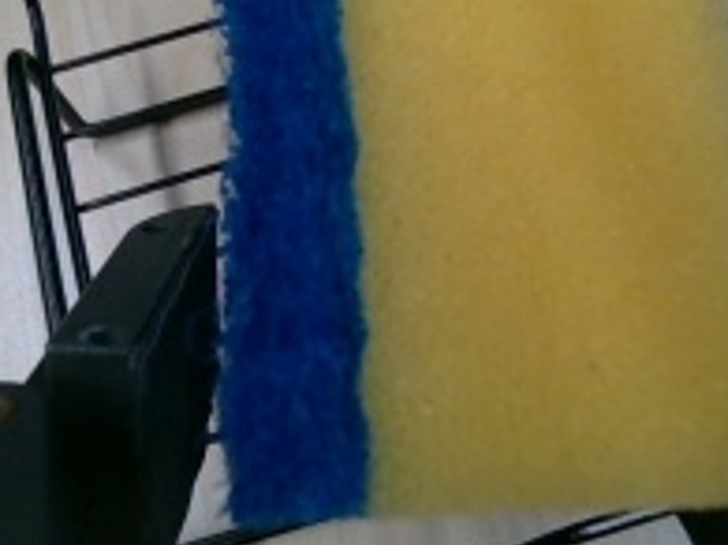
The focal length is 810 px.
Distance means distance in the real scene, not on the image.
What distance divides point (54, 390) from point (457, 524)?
13.0cm

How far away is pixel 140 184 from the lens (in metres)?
0.205

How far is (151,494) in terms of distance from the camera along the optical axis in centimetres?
7.7

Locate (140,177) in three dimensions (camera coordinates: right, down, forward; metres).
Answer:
(-0.058, -0.025, 0.206)

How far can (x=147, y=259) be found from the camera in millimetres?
89

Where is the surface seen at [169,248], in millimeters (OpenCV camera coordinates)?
(-22, -3, 91)

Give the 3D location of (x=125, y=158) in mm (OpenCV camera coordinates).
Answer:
(-62, -30, 207)

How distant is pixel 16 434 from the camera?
0.216 feet

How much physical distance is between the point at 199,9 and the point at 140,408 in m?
0.171

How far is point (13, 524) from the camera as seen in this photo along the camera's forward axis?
0.057 meters

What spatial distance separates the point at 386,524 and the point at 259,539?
2.8 centimetres

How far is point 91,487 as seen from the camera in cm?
7.5

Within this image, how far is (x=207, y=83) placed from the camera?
0.213m

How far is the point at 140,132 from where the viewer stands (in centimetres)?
20.9

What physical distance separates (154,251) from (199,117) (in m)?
0.127

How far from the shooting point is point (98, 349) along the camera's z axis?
7.2 centimetres
